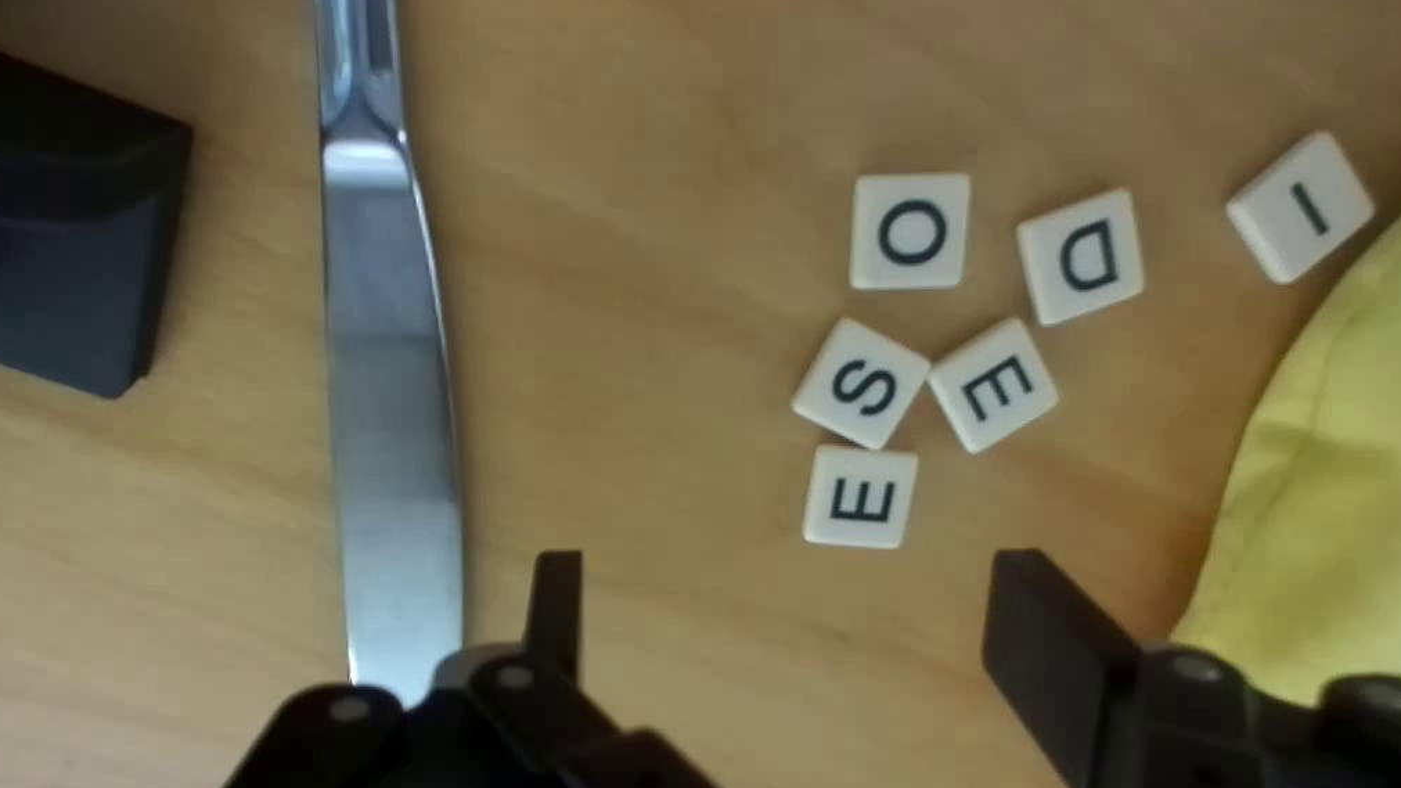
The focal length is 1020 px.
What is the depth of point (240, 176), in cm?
16.2
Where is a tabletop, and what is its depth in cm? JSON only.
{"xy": [615, 320], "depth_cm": 17.4}
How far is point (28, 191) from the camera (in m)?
0.12
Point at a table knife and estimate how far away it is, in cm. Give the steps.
Location: (393, 430)
Endpoints: (326, 342), (444, 331)
Size in pixels = √((444 - 326)² + (342 - 331)²) = 119 px
Actual size ≈ 2.0 cm
Distance from the camera = focal length · actual size / size in pixels = 1020 · 2.0 / 119 = 17.1 cm
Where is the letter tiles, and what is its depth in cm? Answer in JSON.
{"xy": [860, 387], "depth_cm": 17.9}
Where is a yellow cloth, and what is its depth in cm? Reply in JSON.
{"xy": [1378, 486], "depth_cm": 17.1}
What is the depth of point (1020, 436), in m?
0.19
